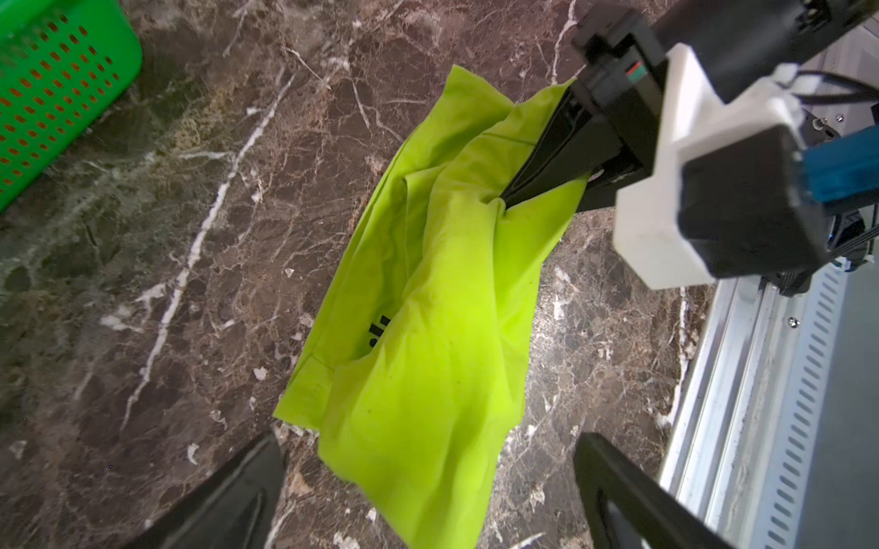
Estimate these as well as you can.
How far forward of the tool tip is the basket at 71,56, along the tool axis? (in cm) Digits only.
16.3
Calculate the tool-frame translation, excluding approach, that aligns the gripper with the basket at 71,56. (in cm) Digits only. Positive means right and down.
[-22.1, -11.5]
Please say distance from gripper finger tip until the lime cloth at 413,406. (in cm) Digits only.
2.8
